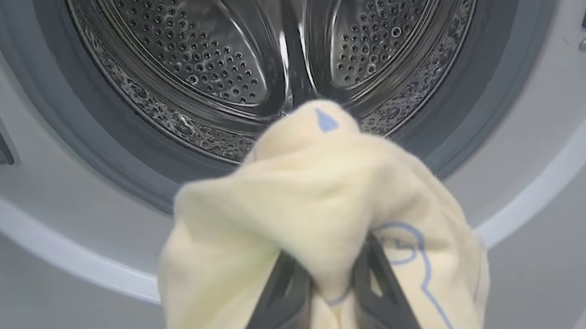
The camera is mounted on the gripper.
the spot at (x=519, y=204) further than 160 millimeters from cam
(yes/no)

Yes.

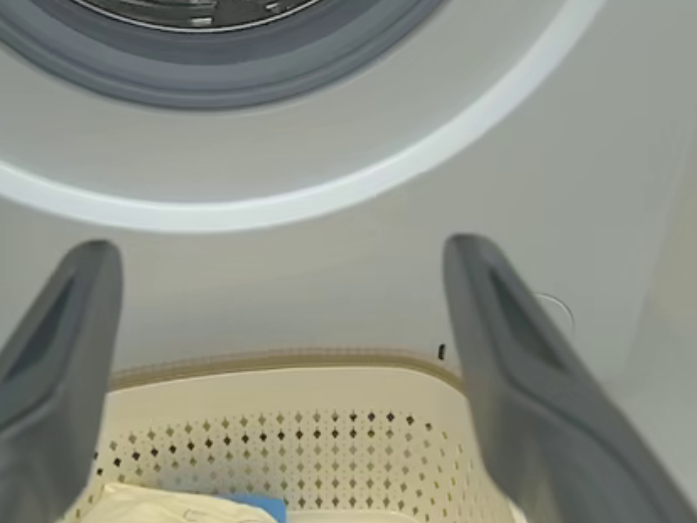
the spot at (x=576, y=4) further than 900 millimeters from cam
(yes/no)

No.

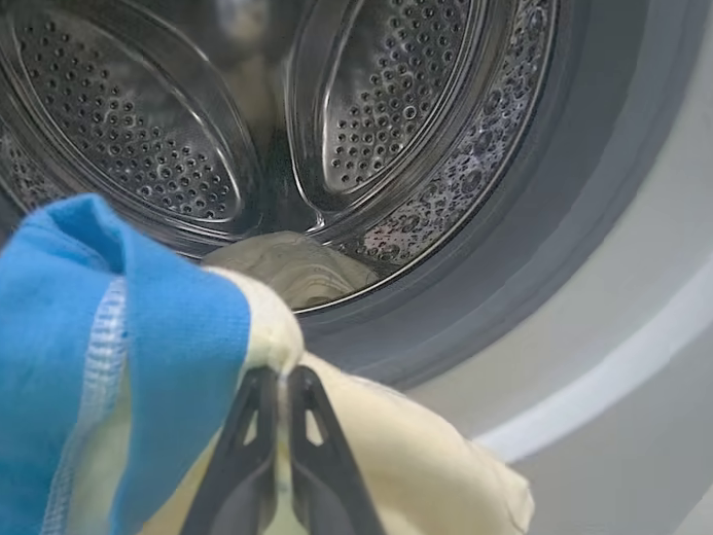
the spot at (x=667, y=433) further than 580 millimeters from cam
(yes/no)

No.

